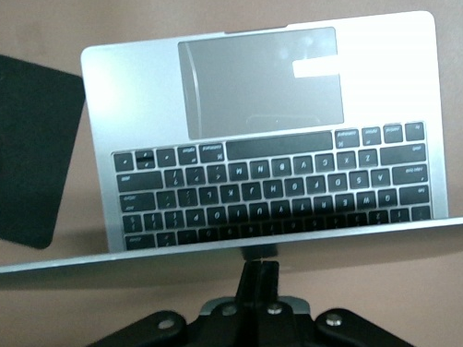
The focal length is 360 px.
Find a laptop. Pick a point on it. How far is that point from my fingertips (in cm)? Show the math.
Where the fingertips would meet: at (261, 283), depth ~ 16.4 cm
Laptop: at (296, 132), depth ~ 30.8 cm
Forward = object depth - fingertip depth = 30.8 - 16.4 = 14.4 cm
Right of the fingertips ~ 2.1 cm
Down from the fingertips ~ -7.6 cm
Total distance = sqrt(forward**2 + right**2 + down**2) = sqrt(14.4**2 + 2.1**2 + (-7.6)**2) = 16.4 cm
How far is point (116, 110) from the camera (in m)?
0.307
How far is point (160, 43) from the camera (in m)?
0.303
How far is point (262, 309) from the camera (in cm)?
11.8
